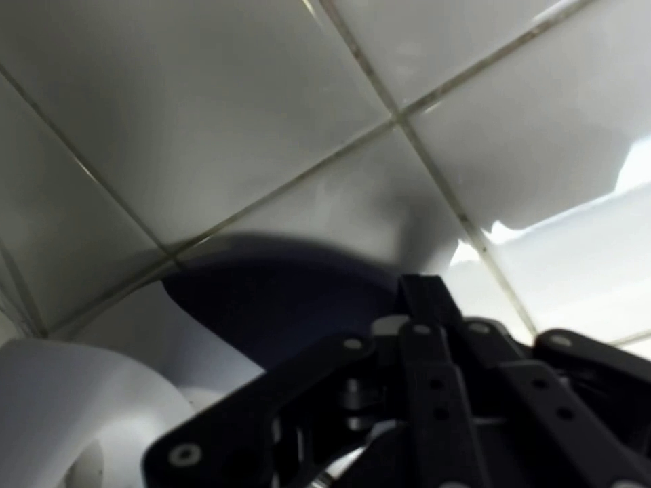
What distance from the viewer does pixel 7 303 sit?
0.829ft

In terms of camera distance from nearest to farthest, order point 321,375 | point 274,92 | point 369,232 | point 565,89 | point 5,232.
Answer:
point 321,375 < point 565,89 < point 274,92 < point 369,232 < point 5,232

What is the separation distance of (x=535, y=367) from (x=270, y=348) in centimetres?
12.2

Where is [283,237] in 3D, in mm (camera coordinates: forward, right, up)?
(188, -16, 2)

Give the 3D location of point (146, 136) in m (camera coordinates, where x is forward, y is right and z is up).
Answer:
(0.179, -0.064, 0.038)

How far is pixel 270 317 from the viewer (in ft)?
0.656

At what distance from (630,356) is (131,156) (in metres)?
0.169

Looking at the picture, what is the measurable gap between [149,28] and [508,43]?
4.23 inches

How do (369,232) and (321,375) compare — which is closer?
(321,375)

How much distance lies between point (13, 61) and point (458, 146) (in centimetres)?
15.5

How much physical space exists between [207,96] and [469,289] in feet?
0.372

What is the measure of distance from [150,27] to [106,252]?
0.101 metres

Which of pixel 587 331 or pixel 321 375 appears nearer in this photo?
pixel 321 375

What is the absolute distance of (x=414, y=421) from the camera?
0.086 metres

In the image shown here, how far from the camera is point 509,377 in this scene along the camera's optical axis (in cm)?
9.9

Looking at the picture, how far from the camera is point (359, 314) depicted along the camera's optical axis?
19.0 centimetres

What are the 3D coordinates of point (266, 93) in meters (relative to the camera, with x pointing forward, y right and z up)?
(0.158, -0.019, 0.048)

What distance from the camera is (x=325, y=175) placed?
16.9cm

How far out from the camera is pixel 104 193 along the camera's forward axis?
19.8 centimetres

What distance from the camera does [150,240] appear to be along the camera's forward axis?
0.206 m

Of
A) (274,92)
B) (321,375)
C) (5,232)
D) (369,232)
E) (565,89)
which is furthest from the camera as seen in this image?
(5,232)

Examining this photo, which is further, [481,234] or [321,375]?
[481,234]

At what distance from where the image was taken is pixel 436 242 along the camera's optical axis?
0.568 feet
